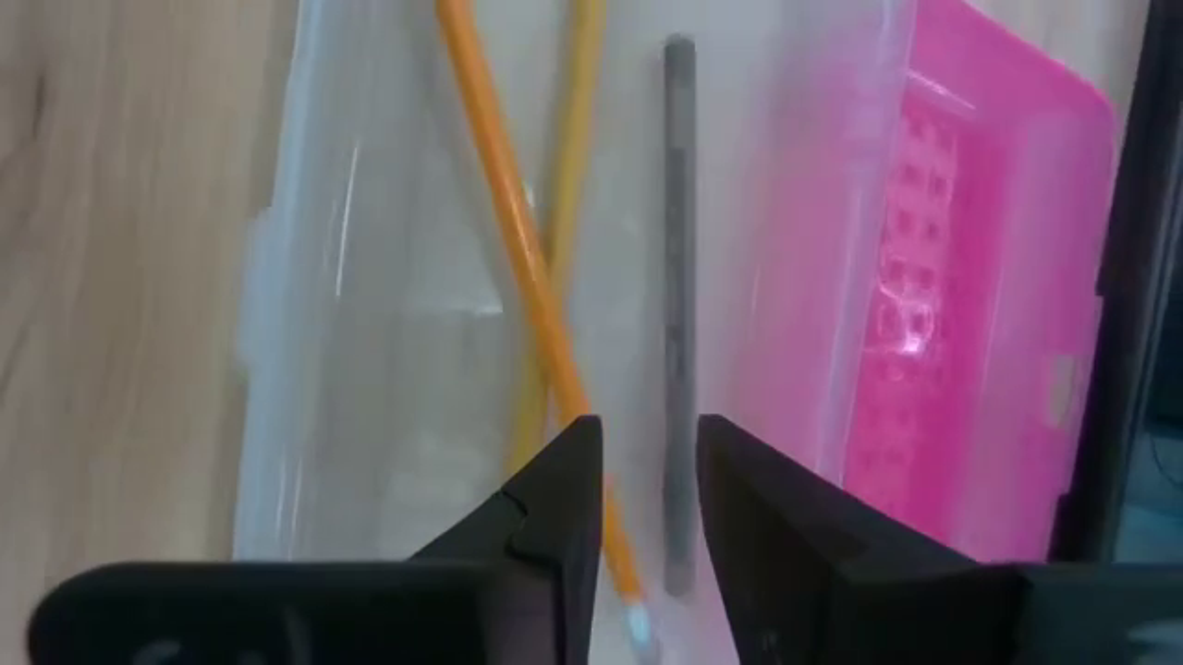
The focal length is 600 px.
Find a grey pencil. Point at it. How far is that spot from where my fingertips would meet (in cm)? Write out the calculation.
Where the fingertips would meet: at (652, 437), depth ~ 10.9 cm
Grey pencil: at (679, 294), depth ~ 16.7 cm
Forward = object depth - fingertip depth = 16.7 - 10.9 = 5.8 cm
Right of the fingertips ~ 1.3 cm
Down from the fingertips ~ -3.0 cm
Total distance = sqrt(forward**2 + right**2 + down**2) = sqrt(5.8**2 + 1.3**2 + (-3.0)**2) = 6.7 cm
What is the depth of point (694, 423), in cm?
17.0
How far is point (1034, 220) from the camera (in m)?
0.233
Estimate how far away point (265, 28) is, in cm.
12.2
